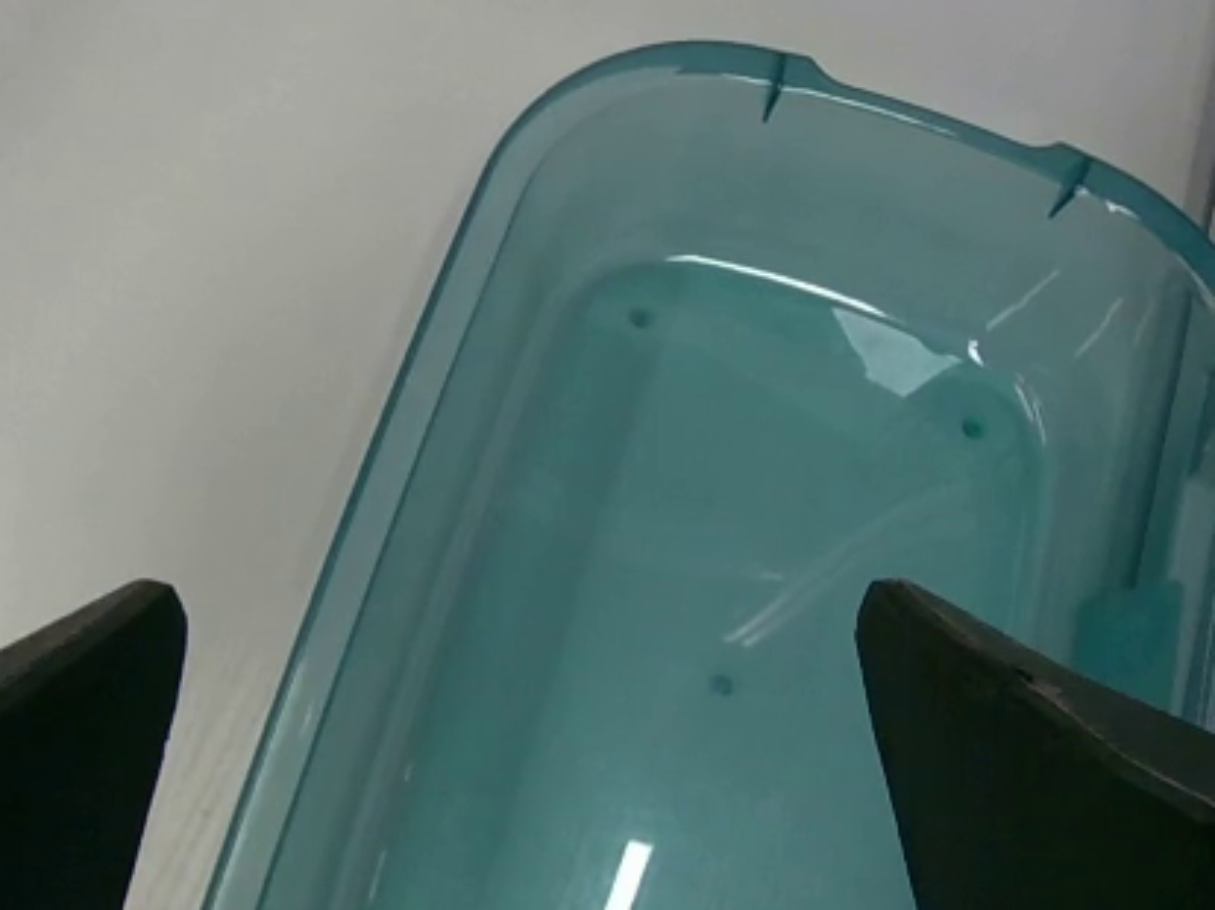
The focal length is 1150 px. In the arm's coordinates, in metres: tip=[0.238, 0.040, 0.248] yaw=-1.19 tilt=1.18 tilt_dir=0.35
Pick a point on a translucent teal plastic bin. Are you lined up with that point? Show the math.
Translucent teal plastic bin: pixel (776, 339)
Going straight down, the gripper lands at: (466, 729)
Offset right in the image ≈ 0.111 m
Offset up in the image ≈ 0.140 m
Image right, in the arm's axes = (cos(yaw), sin(yaw)) = (cos(-1.19), sin(-1.19)) = (0.372, -0.928)
Image up, in the arm's axes = (-sin(yaw), cos(yaw)) = (0.928, 0.372)
Move = offset right × image right + offset up × image up = 0.111 × (0.372, -0.928) + 0.140 × (0.928, 0.372) = (0.171, -0.051) m
Goal = tip + move = (0.238, 0.040) + (0.171, -0.051) = (0.409, -0.011) m
Length of the move = √(0.171² + (-0.051)²) = 0.178 m
Lined up (within 0.02 m)? 0.178 ≥ 0.02, so no
